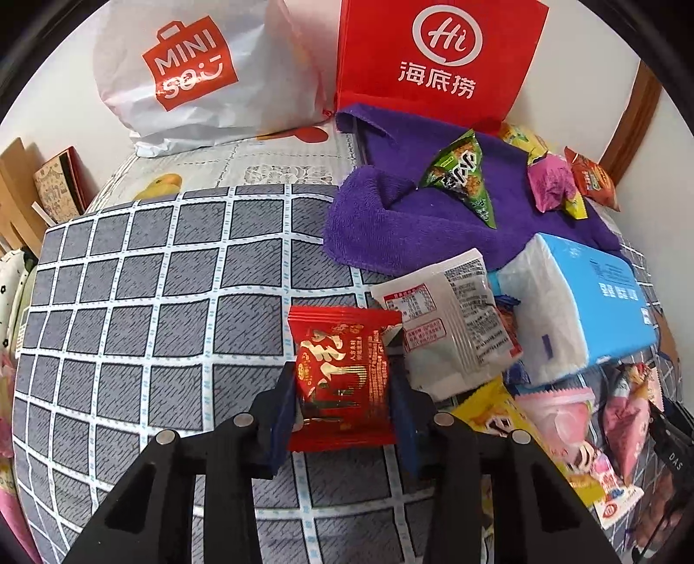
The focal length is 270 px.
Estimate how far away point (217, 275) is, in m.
0.147
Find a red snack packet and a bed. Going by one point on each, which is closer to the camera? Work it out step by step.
Red snack packet: pixel (342, 377), depth ~ 10.7 cm
Bed: pixel (143, 277), depth ~ 14.1 cm
Depths: 10.7 < 14.1
Answer: red snack packet
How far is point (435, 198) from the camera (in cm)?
20.7
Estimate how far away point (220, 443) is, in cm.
6.4
